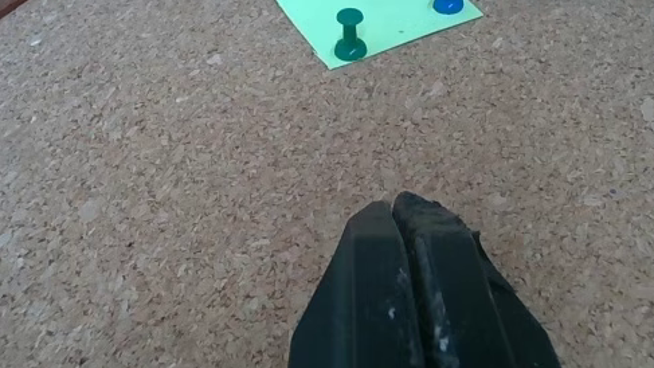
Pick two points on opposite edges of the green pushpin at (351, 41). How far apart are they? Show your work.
Real span ≈ 1.4 cm
Endpoints: (351, 8), (351, 61)
Apparent span = 61 − 8 = 53 px
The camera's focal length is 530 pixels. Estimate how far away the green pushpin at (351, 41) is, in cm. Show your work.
Distance from the camera = focal length × real span / apparent span = 530 × 1.4 / 53 = 14.0 cm
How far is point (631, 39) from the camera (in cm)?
14.1
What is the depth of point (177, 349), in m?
0.095
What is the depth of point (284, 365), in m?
0.092
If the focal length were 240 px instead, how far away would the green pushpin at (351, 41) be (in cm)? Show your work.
Distance from the camera = focal length × real span / apparent span = 240 × 1.4 / 53 = 6.3 cm
